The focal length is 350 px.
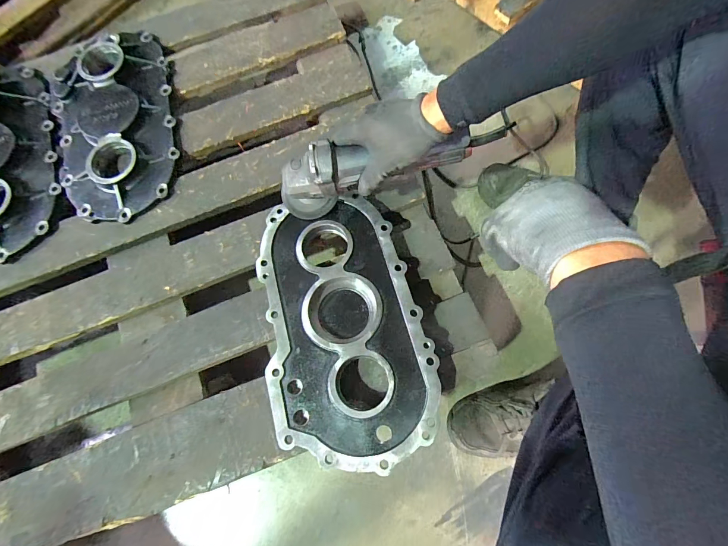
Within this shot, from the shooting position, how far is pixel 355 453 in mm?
449

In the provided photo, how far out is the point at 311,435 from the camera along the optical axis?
46.1cm

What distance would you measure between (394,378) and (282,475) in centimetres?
32.1

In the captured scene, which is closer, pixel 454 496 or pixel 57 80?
pixel 454 496

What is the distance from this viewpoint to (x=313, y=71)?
674mm

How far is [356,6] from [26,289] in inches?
37.24

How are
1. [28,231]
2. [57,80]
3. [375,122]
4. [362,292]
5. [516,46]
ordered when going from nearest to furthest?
[516,46] → [375,122] → [362,292] → [28,231] → [57,80]

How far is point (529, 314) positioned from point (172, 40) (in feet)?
2.91

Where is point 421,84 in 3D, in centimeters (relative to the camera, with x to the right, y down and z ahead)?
(13.7, -44.5, 82.2)

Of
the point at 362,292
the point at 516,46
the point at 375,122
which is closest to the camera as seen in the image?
the point at 516,46

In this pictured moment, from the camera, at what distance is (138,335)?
1.850 ft

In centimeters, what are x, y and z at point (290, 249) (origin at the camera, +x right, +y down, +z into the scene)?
(-11.6, -3.7, 54.7)

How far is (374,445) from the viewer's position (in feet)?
1.48

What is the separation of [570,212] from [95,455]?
2.204 ft

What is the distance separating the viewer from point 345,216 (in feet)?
1.82

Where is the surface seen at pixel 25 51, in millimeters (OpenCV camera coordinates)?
(-861, -563, 884)

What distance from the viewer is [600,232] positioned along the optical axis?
0.752 feet

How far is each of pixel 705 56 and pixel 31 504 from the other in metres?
0.97

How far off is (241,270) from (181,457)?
0.29 metres

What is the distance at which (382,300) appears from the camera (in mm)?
507

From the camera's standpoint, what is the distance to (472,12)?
832 mm

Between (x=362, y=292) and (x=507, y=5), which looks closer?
(x=362, y=292)

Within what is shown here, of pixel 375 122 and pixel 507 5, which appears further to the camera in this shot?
pixel 507 5
